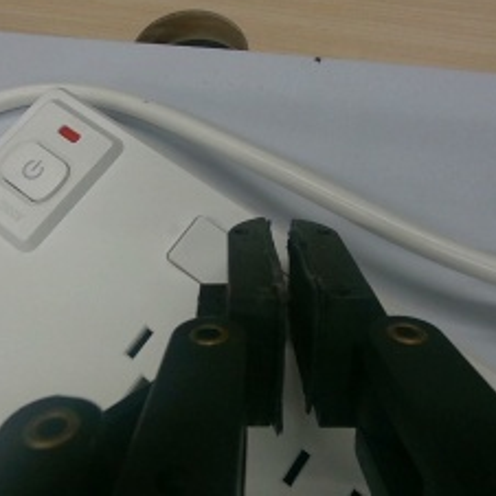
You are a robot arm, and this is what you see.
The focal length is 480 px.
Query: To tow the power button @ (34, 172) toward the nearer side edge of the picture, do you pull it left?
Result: yes
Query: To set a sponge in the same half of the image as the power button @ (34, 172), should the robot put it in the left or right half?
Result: left
